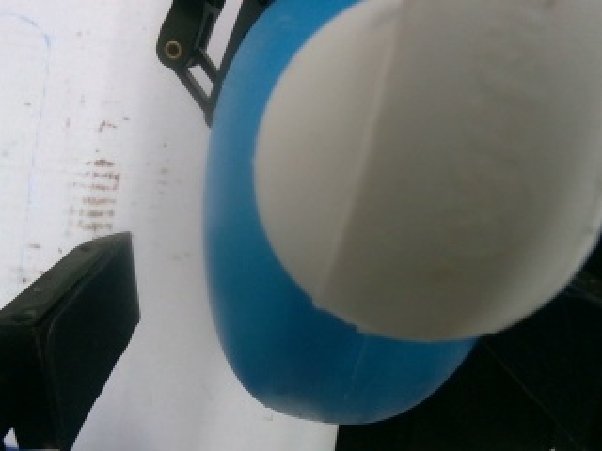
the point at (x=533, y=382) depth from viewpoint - 3.1 in
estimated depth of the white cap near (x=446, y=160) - 1.9 in
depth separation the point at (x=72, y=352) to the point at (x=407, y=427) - 16.1 in
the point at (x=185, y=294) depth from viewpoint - 13.8 in
